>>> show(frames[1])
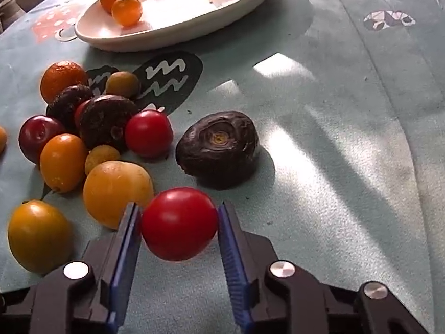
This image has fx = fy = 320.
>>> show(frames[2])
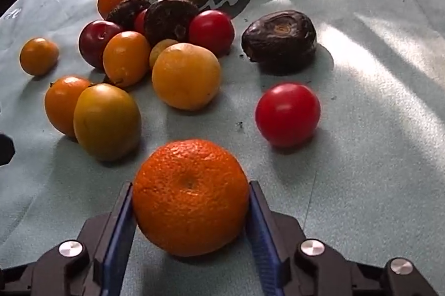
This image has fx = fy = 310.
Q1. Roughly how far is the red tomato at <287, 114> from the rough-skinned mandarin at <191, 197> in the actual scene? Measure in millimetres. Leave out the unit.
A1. 57

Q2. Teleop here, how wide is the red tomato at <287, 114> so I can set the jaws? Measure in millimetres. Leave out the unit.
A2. 30

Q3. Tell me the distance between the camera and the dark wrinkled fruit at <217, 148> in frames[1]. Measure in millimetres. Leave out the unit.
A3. 167

